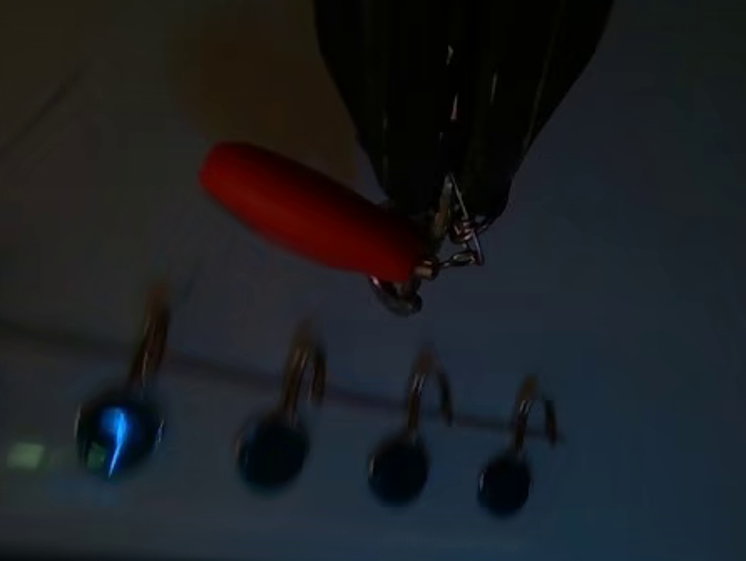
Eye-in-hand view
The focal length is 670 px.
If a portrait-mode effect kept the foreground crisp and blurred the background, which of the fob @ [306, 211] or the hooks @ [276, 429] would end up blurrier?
The hooks.
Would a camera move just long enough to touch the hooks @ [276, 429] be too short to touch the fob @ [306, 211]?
No.
